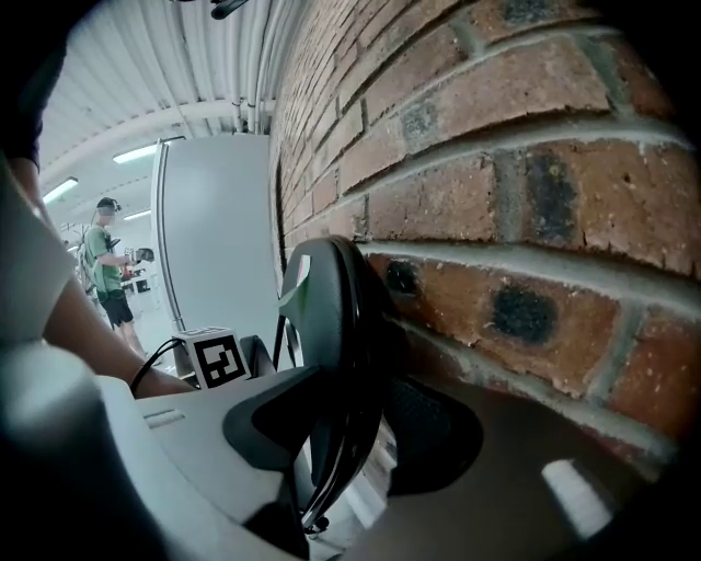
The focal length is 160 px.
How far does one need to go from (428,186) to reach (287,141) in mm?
679

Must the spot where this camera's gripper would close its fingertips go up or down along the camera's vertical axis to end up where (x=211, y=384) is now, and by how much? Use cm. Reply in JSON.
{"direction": "down", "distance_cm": 4.5}

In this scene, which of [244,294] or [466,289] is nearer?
[466,289]

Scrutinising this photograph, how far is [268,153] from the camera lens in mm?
598

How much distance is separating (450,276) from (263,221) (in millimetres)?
784

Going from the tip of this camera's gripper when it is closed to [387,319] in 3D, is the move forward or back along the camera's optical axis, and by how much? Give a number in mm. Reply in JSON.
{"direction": "forward", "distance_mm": 48}

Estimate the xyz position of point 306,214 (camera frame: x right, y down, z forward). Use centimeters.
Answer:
(-10.4, -16.6, 35.7)

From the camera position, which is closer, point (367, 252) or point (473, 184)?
point (473, 184)

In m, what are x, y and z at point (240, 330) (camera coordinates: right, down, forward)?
(-0.537, 0.214, 0.704)

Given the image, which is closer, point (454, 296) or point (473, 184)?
point (473, 184)

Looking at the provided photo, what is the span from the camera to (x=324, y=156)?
22.5cm

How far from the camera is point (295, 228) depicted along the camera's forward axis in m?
0.491

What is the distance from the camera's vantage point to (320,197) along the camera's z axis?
0.870 ft

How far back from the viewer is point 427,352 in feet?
0.381

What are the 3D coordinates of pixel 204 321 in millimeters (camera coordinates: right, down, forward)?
(-679, 163, 610)

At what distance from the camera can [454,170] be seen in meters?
0.076

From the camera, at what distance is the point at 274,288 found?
0.752m

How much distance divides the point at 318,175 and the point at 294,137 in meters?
0.301

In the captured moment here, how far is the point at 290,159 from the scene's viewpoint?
0.448 m

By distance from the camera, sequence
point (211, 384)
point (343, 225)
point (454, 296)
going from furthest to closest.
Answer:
point (343, 225) → point (211, 384) → point (454, 296)

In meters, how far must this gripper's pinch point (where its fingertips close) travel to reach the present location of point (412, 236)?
0.106

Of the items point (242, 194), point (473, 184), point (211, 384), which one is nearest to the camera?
point (473, 184)

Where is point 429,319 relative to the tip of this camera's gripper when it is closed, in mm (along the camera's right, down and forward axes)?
(64, -29, 7)

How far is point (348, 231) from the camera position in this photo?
0.662ft

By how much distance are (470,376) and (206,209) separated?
90.5 centimetres

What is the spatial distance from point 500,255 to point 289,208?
61.3cm

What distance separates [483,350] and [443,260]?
60 millimetres
